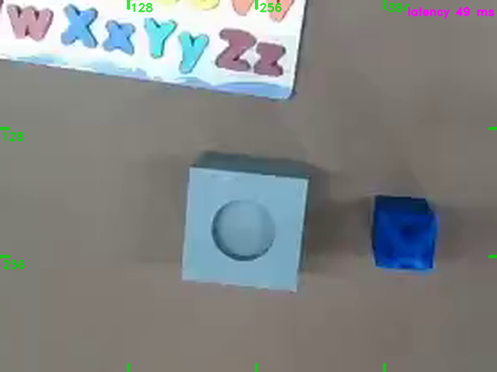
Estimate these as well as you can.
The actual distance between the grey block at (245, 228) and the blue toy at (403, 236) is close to 12 centimetres.
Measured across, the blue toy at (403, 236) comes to 5 centimetres.
